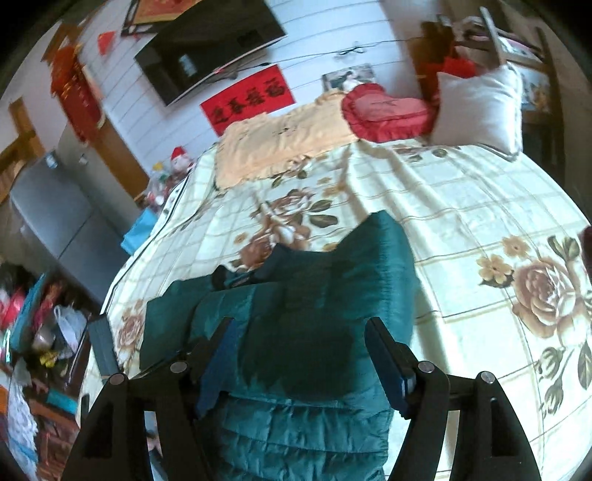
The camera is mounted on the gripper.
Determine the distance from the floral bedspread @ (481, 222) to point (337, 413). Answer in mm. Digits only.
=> 360
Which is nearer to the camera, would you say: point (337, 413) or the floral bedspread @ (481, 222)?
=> point (337, 413)
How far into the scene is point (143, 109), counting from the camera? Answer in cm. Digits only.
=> 90.4
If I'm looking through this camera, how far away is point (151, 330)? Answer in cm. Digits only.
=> 36.8
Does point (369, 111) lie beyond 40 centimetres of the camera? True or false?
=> true
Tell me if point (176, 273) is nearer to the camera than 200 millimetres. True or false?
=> false
